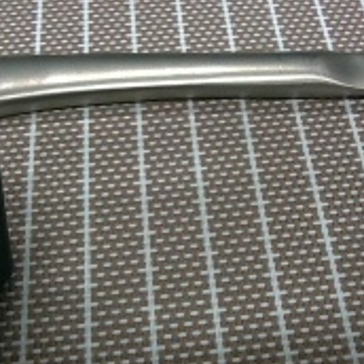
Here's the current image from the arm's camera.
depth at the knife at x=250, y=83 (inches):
4.3
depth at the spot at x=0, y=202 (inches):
3.3
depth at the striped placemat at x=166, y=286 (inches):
3.8
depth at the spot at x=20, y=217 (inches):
4.0
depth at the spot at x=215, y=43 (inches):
4.7
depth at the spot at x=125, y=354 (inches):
3.6
